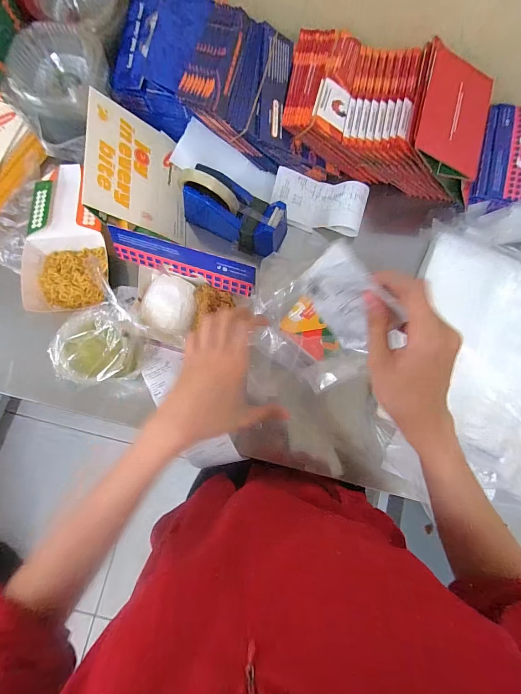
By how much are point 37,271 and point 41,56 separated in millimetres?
313

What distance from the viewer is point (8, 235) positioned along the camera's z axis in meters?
0.512

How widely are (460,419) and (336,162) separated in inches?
17.35

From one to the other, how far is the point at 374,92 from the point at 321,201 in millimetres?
168

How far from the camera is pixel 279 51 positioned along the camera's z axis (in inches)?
19.04

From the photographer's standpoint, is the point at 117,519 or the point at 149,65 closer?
the point at 117,519

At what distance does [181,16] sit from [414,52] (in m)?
0.353

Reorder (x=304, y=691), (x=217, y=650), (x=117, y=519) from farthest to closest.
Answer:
(x=117, y=519) → (x=217, y=650) → (x=304, y=691)

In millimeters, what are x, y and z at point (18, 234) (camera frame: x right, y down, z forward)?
(-375, -175, 513)

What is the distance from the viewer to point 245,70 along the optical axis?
482mm

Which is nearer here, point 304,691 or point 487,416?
point 304,691

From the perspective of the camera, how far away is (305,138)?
50.4 cm

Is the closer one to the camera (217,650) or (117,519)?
(217,650)

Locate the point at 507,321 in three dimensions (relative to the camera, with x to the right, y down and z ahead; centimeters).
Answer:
(36.3, -3.8, 48.8)

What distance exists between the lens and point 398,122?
1.610 feet

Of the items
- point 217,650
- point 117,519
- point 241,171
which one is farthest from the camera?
point 241,171

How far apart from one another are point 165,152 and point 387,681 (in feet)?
2.081

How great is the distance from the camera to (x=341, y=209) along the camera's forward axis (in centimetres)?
53.7

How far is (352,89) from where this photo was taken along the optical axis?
501 mm

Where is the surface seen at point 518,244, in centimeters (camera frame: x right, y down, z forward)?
(41.0, -16.3, 52.6)

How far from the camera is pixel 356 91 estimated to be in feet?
1.646

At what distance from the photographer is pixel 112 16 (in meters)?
0.495

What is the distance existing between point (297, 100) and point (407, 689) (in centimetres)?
62.3
